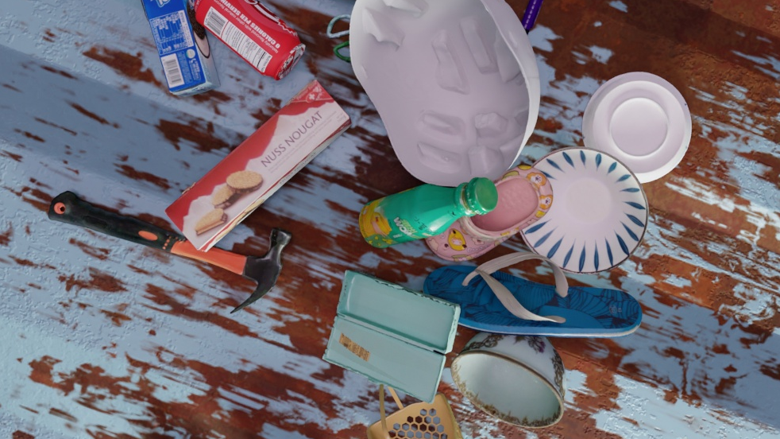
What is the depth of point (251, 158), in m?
0.97
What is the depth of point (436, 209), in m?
0.91
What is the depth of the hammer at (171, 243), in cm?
102.4
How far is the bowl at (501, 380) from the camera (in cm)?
99.7
